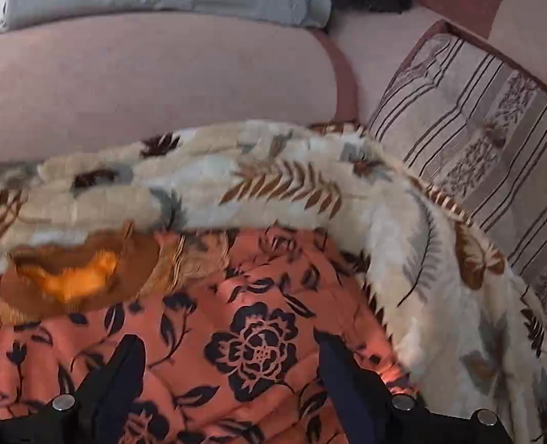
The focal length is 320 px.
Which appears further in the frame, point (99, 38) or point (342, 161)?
point (342, 161)

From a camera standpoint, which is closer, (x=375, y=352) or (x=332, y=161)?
(x=375, y=352)

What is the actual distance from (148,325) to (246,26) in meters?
0.49

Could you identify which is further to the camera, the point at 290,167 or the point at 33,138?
the point at 290,167

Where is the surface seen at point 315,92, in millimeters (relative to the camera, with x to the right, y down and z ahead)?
(80, -233, 529)

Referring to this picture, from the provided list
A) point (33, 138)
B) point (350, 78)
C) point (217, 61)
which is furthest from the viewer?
point (350, 78)

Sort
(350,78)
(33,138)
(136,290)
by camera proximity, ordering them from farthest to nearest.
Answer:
(350,78)
(33,138)
(136,290)

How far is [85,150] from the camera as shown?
356 mm

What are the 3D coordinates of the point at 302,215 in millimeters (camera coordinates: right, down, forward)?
(36, -8, 384)

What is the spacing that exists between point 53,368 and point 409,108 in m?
0.66

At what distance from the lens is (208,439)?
0.559 ft

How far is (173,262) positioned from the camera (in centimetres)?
27.8

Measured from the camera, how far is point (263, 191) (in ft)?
1.32

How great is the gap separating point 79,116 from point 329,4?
1.911 ft

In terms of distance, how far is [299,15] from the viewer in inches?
21.15

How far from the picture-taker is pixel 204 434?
173 millimetres

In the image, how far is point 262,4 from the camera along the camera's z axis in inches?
19.12

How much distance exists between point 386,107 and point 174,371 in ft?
1.96

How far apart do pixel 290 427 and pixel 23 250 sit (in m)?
0.28

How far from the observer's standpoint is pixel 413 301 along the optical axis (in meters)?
0.33

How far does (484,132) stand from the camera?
0.47 metres

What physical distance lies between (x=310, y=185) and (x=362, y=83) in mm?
358

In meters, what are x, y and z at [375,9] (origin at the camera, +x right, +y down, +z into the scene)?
(0.262, -0.511, 0.598)
